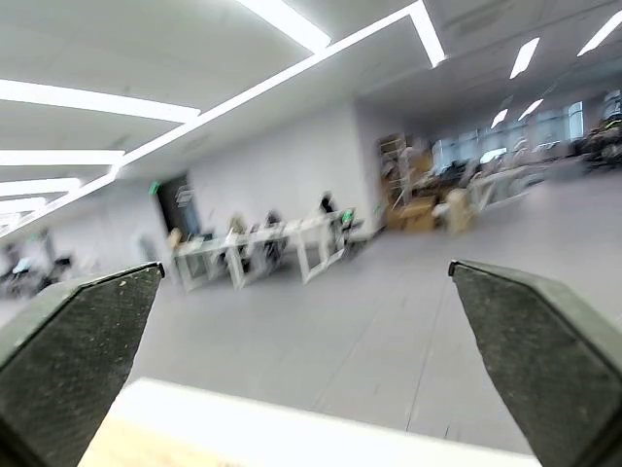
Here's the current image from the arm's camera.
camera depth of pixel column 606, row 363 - 0.049 metres.
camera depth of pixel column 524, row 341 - 0.064 metres.
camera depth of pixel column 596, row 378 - 0.052 metres.
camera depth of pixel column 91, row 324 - 0.068 metres.
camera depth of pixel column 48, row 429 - 0.056 metres.
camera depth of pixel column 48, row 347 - 0.057 metres.
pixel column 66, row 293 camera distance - 0.065 metres.
